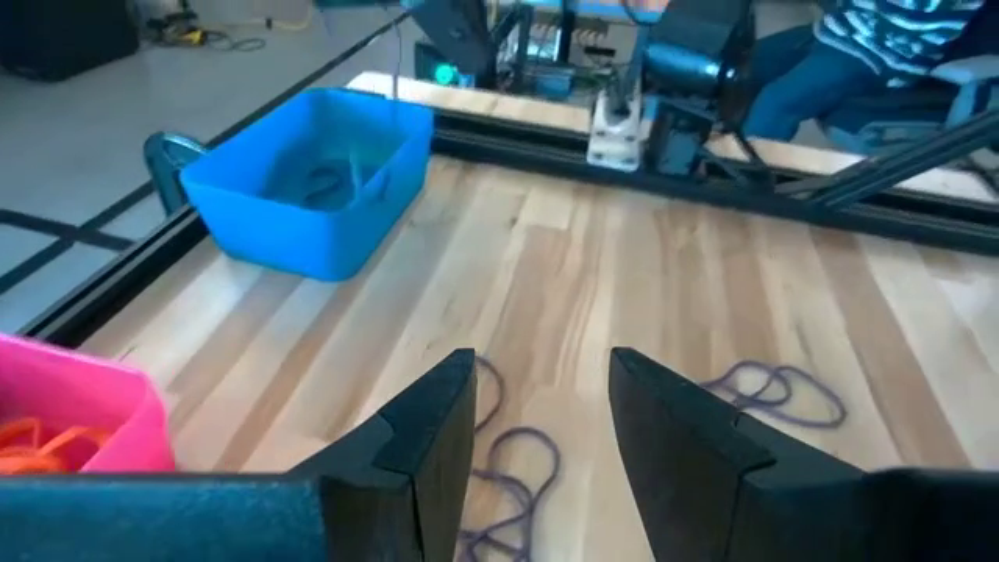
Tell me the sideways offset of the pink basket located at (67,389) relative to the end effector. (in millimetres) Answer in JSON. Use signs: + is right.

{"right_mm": -218}

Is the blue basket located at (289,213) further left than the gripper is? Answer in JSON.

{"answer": true}

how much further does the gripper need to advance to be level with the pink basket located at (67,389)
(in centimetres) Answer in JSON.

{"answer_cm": 11.0}

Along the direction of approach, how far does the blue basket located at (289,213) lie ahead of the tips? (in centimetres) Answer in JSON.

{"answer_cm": 22.5}

